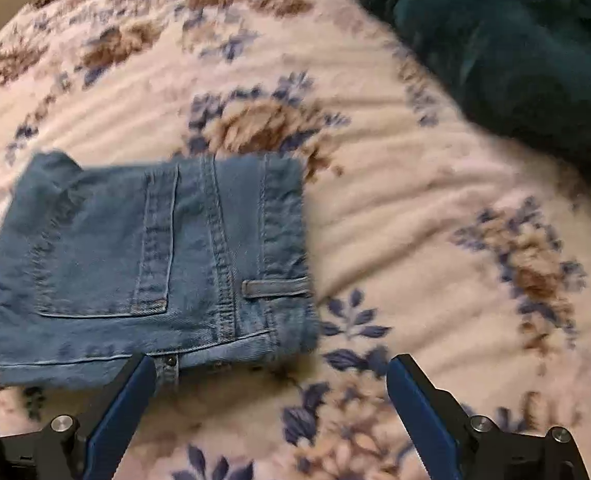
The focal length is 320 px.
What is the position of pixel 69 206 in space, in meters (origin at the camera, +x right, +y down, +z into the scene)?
(-0.179, -0.031, 0.209)

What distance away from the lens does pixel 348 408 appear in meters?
0.195

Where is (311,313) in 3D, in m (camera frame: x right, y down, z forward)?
(0.010, 0.045, 0.194)

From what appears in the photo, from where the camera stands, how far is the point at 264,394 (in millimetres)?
194

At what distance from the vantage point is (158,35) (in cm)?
38.5

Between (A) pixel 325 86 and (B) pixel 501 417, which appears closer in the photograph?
(B) pixel 501 417

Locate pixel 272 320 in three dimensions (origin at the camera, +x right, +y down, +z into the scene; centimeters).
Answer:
(-1.3, 4.8, 18.5)

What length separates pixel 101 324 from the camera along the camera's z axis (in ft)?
0.555

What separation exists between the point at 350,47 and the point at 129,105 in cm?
30.3

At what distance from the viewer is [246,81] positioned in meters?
0.333

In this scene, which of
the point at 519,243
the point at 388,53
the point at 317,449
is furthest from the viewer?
the point at 388,53

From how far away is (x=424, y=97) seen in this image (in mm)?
354

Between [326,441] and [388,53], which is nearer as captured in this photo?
[326,441]

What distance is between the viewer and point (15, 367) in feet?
0.456

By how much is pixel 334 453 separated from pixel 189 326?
0.130 m

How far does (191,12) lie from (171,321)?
518 mm

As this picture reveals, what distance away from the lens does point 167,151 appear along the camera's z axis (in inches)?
11.01

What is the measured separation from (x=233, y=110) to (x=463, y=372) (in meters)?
0.324

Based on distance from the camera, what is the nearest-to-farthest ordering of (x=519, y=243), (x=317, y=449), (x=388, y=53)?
1. (x=317, y=449)
2. (x=519, y=243)
3. (x=388, y=53)

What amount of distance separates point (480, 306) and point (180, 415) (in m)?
0.252

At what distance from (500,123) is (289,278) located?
369 millimetres

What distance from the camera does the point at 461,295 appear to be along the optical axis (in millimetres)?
241

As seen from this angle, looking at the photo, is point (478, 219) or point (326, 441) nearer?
point (326, 441)
